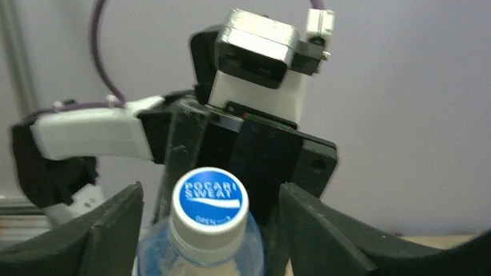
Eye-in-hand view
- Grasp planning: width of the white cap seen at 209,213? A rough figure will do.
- Around 29 millimetres
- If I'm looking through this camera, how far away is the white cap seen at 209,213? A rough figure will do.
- Around 133 millimetres
